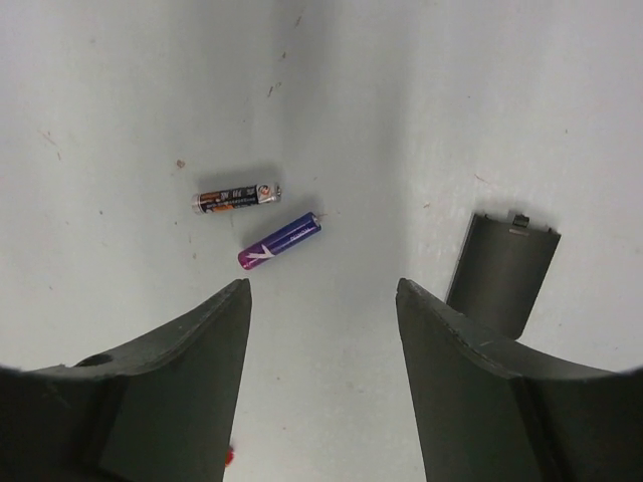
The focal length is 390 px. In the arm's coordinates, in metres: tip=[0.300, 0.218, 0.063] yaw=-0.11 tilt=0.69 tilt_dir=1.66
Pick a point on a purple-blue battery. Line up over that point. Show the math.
Purple-blue battery: pixel (302, 228)
Going straight down, the gripper lands at: (338, 256)
Offset right in the image ≈ -0.016 m
Offset up in the image ≈ 0.015 m
Image right, in the arm's axes = (cos(yaw), sin(yaw)) = (cos(-0.11), sin(-0.11)) = (0.994, -0.110)
Image up, in the arm's axes = (-sin(yaw), cos(yaw)) = (0.110, 0.994)
Move = offset right × image right + offset up × image up = -0.016 × (0.994, -0.110) + 0.015 × (0.110, 0.994) = (-0.014, 0.017) m
New position = tip + move = (0.300, 0.218) + (-0.014, 0.017) = (0.286, 0.235) m
Distance to move = √((-0.014)² + 0.017²) = 0.022 m
Lined up before moving (within 0.02 m)? 0.022 ≥ 0.02, so no
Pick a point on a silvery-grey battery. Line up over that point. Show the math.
Silvery-grey battery: pixel (255, 195)
Going straight down, the gripper lands at: (338, 256)
Offset right in the image ≈ -0.038 m
Offset up in the image ≈ 0.031 m
Image right, in the arm's axes = (cos(yaw), sin(yaw)) = (cos(-0.11), sin(-0.11)) = (0.994, -0.110)
Image up, in the arm's axes = (-sin(yaw), cos(yaw)) = (0.110, 0.994)
Move = offset right × image right + offset up × image up = -0.038 × (0.994, -0.110) + 0.031 × (0.110, 0.994) = (-0.034, 0.035) m
New position = tip + move = (0.300, 0.218) + (-0.034, 0.035) = (0.266, 0.253) m
Distance to move = √((-0.034)² + 0.035²) = 0.049 m
Lined up before moving (within 0.02 m)? 0.049 ≥ 0.02, so no
